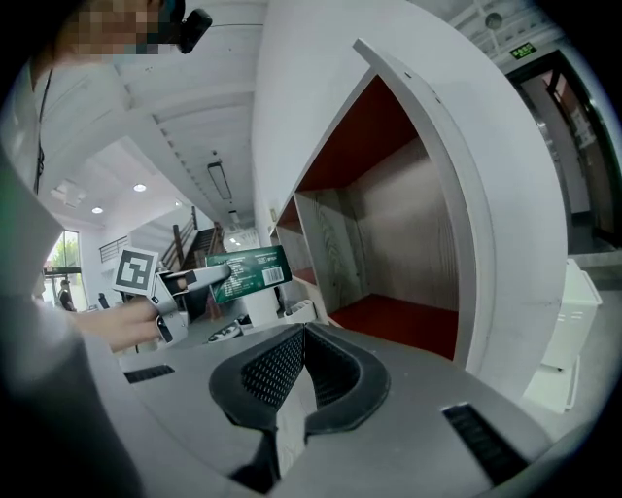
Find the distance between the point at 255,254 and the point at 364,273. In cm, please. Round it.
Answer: 26 cm
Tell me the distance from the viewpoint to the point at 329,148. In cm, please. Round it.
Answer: 17 cm
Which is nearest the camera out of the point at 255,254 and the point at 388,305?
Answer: The point at 388,305
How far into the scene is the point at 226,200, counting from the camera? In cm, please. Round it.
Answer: 334 cm
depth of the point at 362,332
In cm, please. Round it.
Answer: 21 cm
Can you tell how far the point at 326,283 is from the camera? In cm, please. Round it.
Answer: 30 cm
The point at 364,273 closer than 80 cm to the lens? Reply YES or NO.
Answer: YES
